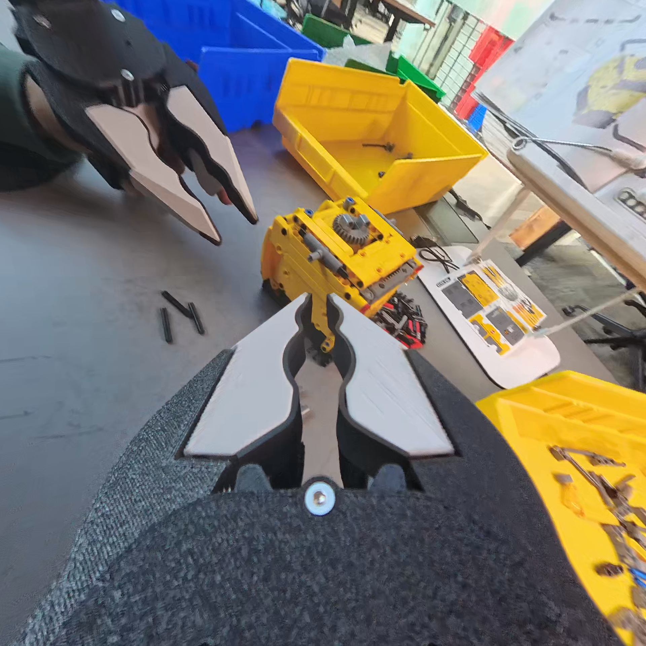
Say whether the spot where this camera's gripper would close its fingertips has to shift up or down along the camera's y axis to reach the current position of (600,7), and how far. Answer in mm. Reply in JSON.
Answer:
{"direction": "up", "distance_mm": 265}

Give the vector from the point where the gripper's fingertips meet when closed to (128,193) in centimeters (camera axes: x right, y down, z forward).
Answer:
(-20.2, -12.0, 12.9)

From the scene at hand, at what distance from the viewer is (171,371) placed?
0.666ft

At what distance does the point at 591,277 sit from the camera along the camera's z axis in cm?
252.2

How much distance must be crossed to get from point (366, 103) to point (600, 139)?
37.5 centimetres

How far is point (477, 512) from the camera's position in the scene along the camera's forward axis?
0.174 ft

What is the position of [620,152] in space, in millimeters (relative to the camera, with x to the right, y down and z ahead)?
(244, -140, 222)

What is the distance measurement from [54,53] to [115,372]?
19.3 centimetres

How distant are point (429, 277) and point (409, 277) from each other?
0.177 metres

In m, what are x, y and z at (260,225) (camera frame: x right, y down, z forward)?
(-0.074, -0.117, 0.323)

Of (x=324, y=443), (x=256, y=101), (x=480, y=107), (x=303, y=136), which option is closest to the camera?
(x=324, y=443)

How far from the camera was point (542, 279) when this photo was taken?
2137 mm

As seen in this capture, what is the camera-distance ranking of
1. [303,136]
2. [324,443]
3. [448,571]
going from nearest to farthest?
[448,571], [324,443], [303,136]

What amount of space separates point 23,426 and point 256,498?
19.7 cm

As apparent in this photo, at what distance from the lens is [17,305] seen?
192 millimetres

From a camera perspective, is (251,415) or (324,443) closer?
(251,415)

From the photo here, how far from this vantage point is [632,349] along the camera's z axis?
1677mm

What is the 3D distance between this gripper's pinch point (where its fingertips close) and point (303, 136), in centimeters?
32.3

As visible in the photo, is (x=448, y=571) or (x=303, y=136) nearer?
(x=448, y=571)

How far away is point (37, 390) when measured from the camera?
0.170m

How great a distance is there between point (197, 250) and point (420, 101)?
1.679 ft

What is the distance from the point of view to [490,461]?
0.202 feet

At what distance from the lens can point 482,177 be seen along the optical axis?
9.796 ft

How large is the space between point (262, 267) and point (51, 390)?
0.529 feet

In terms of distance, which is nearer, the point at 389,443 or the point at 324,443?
the point at 389,443

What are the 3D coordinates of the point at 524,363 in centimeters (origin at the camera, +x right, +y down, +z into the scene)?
(25.6, 5.2, 34.4)

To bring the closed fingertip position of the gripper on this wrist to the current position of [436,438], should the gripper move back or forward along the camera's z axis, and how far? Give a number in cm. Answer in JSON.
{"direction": "back", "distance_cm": 8.6}
